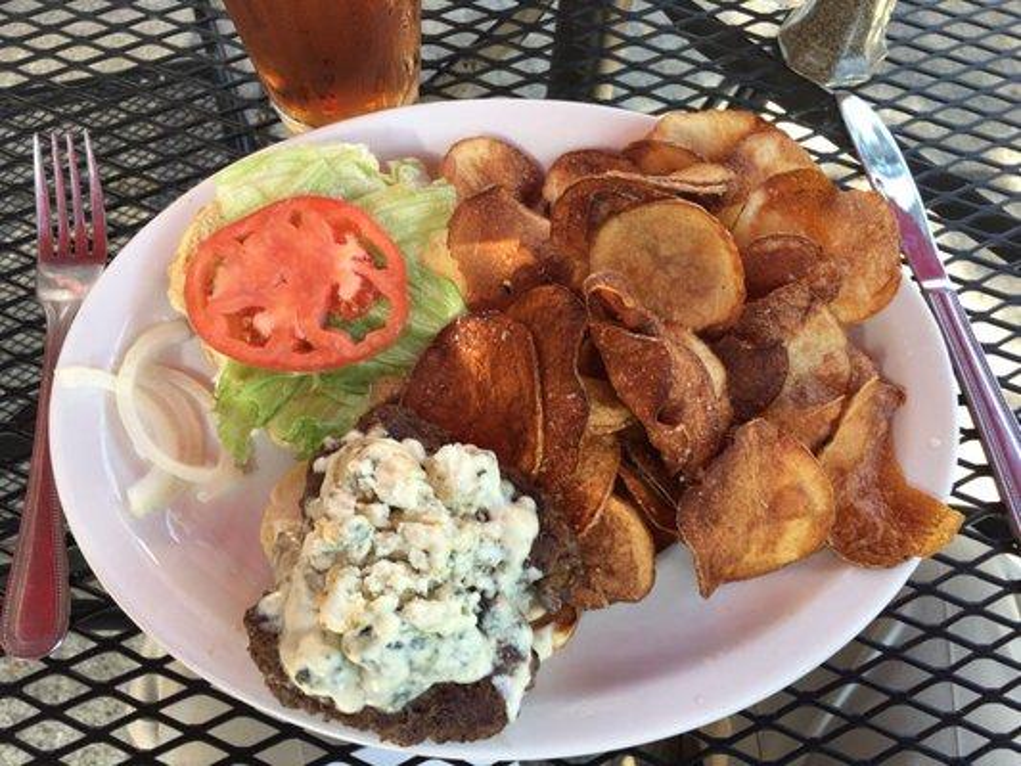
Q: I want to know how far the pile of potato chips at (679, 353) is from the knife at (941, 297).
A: 13 cm
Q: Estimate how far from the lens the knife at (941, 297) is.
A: 61 cm
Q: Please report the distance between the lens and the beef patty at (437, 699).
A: 49 cm
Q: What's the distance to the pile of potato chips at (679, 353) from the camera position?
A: 54 cm
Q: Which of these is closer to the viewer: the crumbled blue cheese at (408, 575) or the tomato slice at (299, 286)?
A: the crumbled blue cheese
